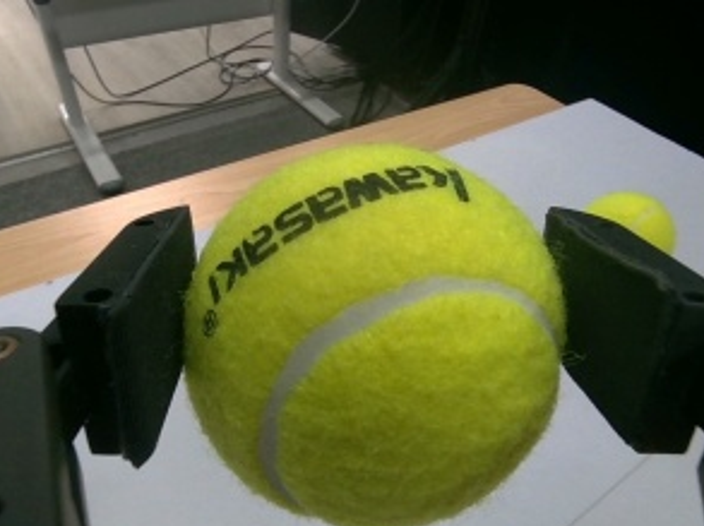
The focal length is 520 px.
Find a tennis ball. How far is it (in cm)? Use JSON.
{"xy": [633, 210], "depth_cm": 35.2}
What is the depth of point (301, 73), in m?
2.19
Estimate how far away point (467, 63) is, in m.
1.55
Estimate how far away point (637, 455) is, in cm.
29.1
